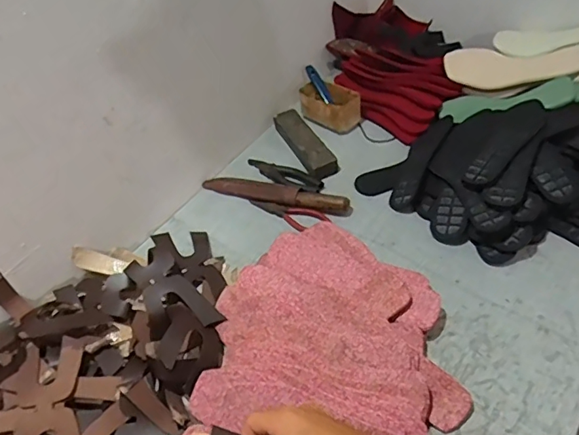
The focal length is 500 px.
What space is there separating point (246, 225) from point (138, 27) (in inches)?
14.01

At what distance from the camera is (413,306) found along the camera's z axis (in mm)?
683

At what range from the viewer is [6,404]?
24.24 inches

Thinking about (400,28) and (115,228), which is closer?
(115,228)

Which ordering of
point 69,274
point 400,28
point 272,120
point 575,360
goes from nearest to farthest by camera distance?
point 575,360, point 69,274, point 272,120, point 400,28

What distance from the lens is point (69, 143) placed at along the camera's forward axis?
684 mm

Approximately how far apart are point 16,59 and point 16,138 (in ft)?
0.315

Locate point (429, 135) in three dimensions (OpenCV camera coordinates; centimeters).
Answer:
(26.2, -15.2, 93.2)

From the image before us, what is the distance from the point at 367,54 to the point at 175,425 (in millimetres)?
785

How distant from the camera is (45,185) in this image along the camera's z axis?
680 millimetres

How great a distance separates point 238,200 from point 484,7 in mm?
618

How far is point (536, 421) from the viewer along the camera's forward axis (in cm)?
59.5

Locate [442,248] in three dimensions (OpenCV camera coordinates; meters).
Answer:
(0.240, 0.049, 0.785)

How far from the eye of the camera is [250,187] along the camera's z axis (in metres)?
0.915

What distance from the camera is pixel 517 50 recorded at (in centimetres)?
105.2

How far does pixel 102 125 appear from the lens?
28.20 inches

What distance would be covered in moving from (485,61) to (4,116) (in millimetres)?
840

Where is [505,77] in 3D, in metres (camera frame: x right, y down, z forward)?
(0.425, -0.275, 0.985)

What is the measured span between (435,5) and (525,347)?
0.762 m

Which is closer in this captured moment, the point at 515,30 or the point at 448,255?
the point at 448,255

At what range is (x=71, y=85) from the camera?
65.3 cm

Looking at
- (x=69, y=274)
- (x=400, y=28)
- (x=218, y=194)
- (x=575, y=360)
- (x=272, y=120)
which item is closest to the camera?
(x=575, y=360)

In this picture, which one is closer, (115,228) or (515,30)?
(115,228)
